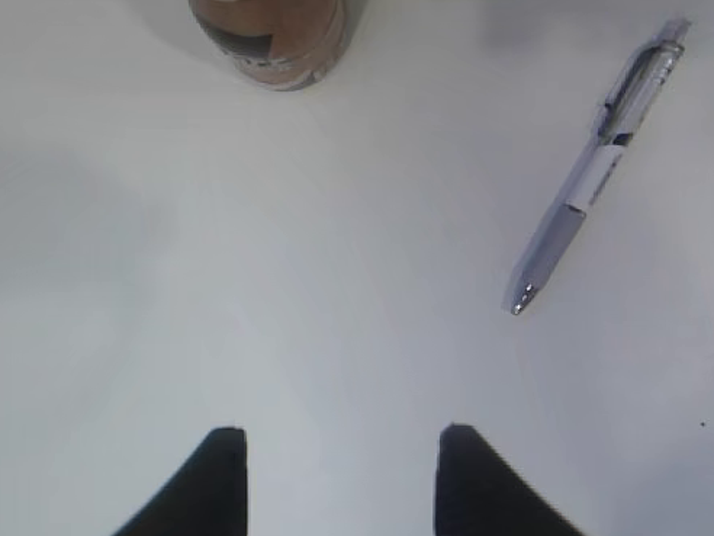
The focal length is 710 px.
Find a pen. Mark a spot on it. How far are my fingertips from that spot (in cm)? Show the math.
Where the fingertips would meet: pixel (341, 478), depth ≈ 12.0 cm
Pen: pixel (640, 82), depth ≈ 32.0 cm
Ahead = object depth - fingertip depth = 32.0 - 12.0 = 20.0 cm
Right of the fingertips ≈ 13.7 cm
Down from the fingertips ≈ -12.4 cm
Total distance = √(ahead² + right² + down²) = √(20.0² + 13.7² + (-12.4)²) = 27.2 cm
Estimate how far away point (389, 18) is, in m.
0.337
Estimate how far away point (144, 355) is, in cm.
36.2
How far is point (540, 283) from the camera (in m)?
0.332
